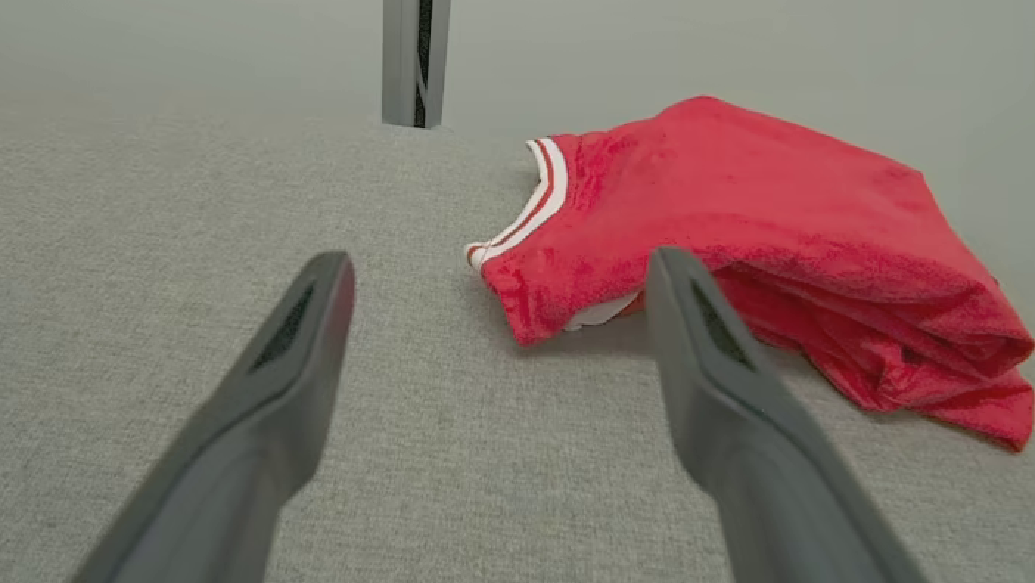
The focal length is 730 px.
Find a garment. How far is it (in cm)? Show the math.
Location: (770, 238)
Endpoints: (530, 202), (1014, 307)
Apparent span = sqrt((1014 - 530)^2 + (307 - 202)^2) = 495 px
Real span: about 19.4 cm
Distance from the camera = focal length * real span / apparent span = 730 * 19.4 / 495 = 28.6 cm
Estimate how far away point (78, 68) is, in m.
0.78
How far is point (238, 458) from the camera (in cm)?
7.4
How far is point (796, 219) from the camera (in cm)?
27.7
